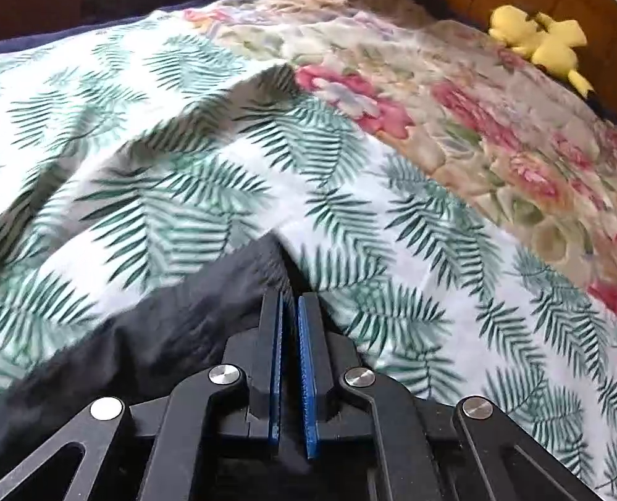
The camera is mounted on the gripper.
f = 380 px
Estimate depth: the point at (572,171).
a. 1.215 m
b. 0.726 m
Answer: b
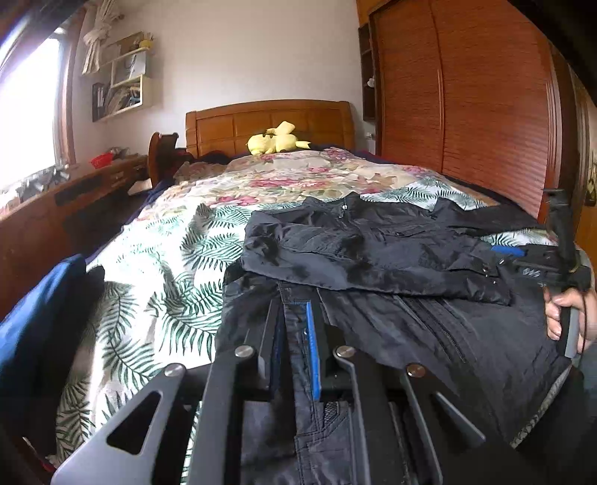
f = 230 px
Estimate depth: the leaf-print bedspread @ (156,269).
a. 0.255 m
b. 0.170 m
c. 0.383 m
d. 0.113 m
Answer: c
